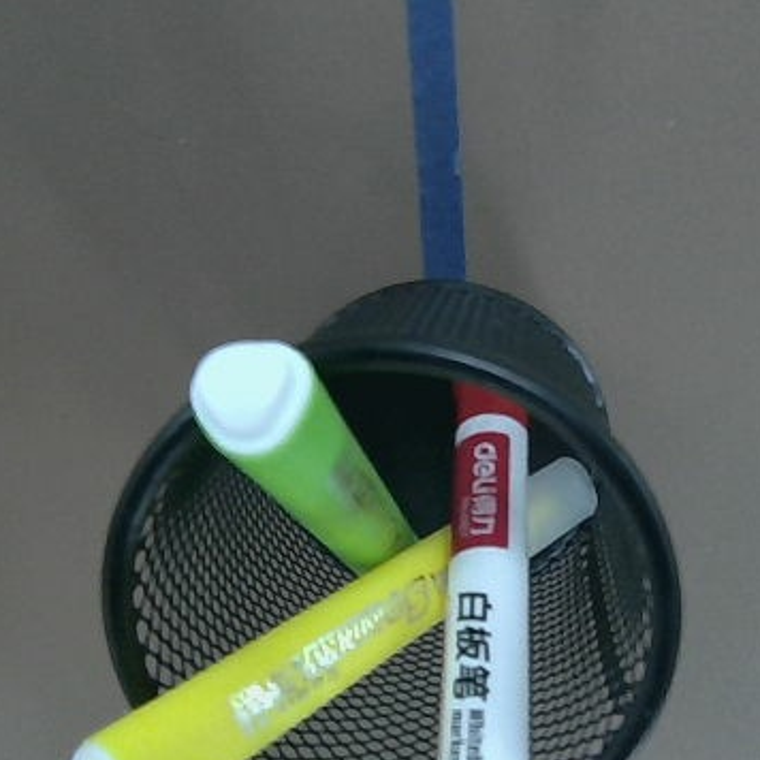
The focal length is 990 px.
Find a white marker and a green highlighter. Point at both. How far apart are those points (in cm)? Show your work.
White marker: pixel (477, 690), depth ≈ 15.3 cm
Green highlighter: pixel (321, 466), depth ≈ 13.3 cm
Gap in the image plane ≈ 4.0 cm
Depth gap = 15.3 - 13.3 = 2.0 cm
Total distance = √(gap in the image plane² + depth gap²) = √(4.0² + 2.0²) = 4.5 cm
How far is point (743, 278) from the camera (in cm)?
22.7
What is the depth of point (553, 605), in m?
0.22
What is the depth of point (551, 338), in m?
0.23
